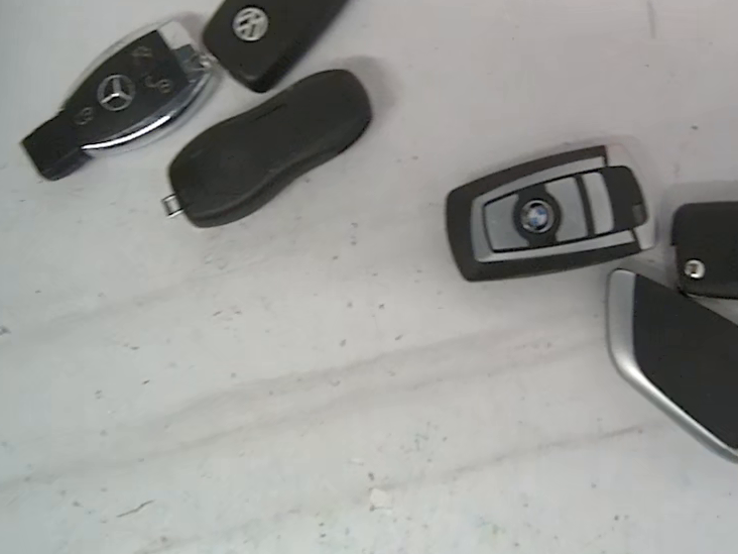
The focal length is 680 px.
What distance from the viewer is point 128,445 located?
0.281 meters

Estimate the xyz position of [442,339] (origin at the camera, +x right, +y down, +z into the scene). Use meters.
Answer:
(0.029, 0.022, 0.258)

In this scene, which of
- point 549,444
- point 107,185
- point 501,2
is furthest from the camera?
point 107,185

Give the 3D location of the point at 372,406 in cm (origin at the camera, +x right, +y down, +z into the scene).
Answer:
(0.4, 4.4, 26.2)

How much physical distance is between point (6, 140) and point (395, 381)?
0.182 m

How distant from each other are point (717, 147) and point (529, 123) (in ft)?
0.243

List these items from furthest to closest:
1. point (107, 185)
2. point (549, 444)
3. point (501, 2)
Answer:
1. point (107, 185)
2. point (501, 2)
3. point (549, 444)

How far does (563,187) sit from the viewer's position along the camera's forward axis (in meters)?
0.235

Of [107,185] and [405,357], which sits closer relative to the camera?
[405,357]

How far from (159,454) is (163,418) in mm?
12

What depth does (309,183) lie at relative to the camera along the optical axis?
27.6 centimetres

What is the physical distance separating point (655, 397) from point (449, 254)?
90 mm

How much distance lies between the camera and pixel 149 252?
11.31 inches

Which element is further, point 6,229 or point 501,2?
point 6,229

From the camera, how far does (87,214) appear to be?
0.295 metres

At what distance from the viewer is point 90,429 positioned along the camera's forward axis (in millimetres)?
285

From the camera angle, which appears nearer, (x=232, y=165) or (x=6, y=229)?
(x=232, y=165)

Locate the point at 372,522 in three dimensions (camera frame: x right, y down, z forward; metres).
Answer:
(0.004, 0.082, 0.257)

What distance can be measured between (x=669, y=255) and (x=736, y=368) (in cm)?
4.6

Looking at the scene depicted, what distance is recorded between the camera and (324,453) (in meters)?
0.264

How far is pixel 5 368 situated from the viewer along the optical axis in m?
0.296

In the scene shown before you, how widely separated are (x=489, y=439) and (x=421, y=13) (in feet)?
0.521

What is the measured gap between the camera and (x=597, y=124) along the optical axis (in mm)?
252
